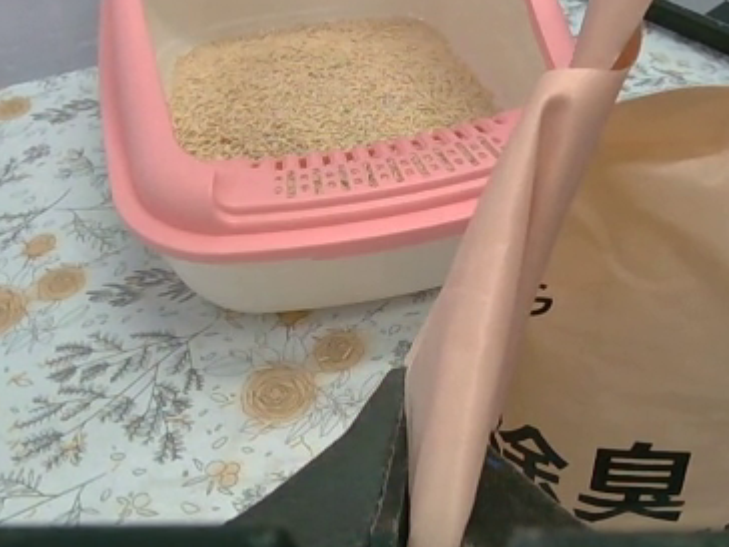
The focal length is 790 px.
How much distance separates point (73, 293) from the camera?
47.5cm

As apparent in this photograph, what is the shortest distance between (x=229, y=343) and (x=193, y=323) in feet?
0.090

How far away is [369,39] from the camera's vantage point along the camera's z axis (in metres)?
0.649

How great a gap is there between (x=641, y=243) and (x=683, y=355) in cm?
2.5

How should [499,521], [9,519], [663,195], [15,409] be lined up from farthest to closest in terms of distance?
[15,409] > [9,519] > [663,195] > [499,521]

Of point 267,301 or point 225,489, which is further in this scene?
point 267,301

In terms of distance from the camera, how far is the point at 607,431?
149 mm

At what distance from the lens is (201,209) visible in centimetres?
37.6

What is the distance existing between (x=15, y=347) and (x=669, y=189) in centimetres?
40.9

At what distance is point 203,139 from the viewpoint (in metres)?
0.546

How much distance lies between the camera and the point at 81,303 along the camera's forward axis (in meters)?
0.469

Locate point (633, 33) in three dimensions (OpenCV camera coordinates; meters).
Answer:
(0.033, -0.029, 0.094)

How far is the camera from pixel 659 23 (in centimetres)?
65.3

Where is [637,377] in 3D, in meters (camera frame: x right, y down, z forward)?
(0.051, 0.019, 0.142)

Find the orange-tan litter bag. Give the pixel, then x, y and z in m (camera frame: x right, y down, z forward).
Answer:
(705, 353), at (0.062, 0.015, 0.138)

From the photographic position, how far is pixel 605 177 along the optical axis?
12.4 cm

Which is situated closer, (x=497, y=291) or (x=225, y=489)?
(x=497, y=291)

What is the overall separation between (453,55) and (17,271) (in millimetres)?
356
